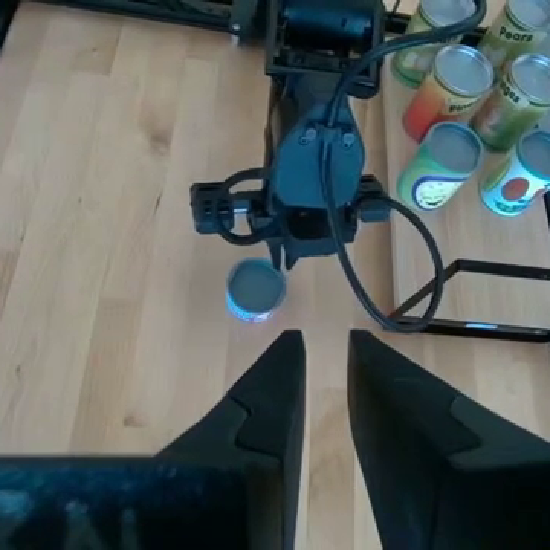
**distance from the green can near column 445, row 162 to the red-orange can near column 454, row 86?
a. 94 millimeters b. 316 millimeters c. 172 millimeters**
a

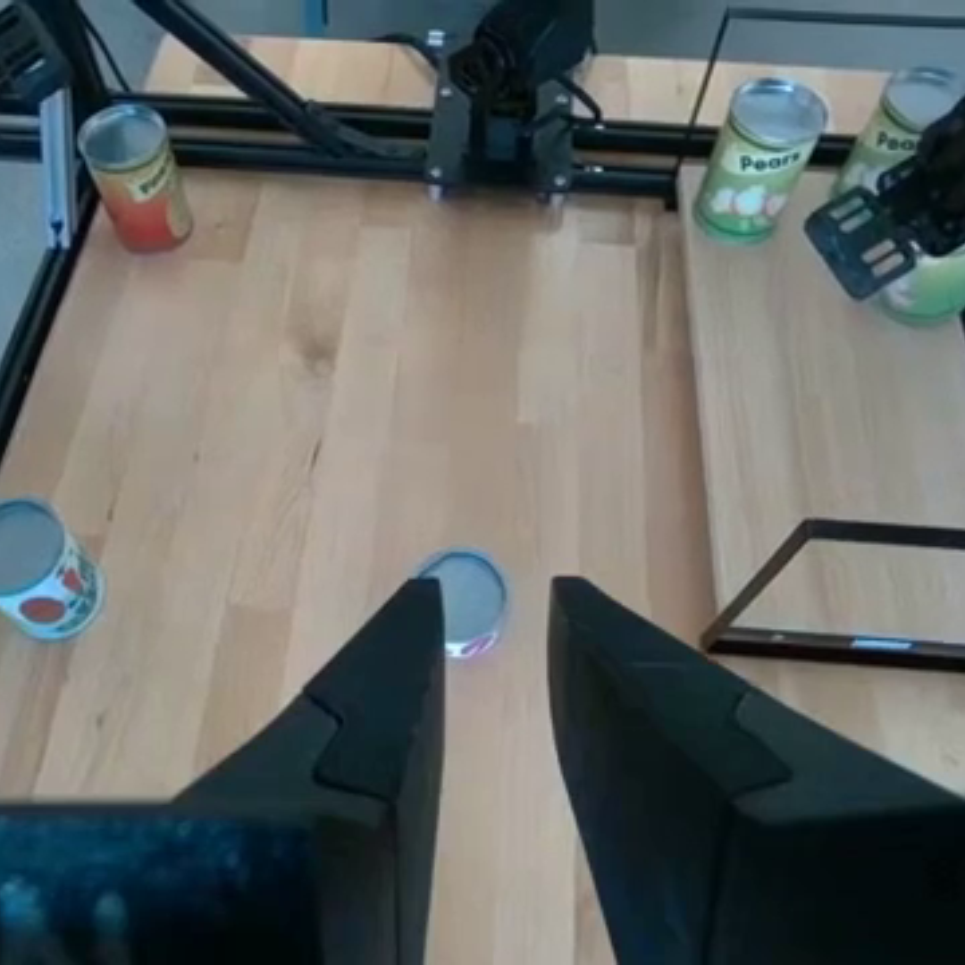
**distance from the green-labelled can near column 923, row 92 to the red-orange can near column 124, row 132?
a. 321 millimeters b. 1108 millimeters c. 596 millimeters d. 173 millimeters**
c

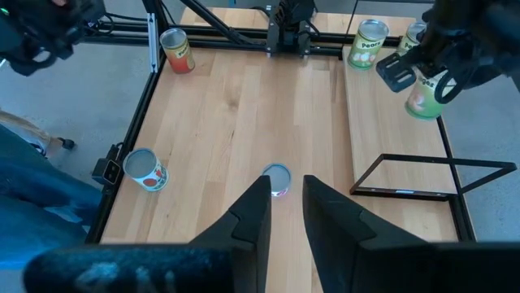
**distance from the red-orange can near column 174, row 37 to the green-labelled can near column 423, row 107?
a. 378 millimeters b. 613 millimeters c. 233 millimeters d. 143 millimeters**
b

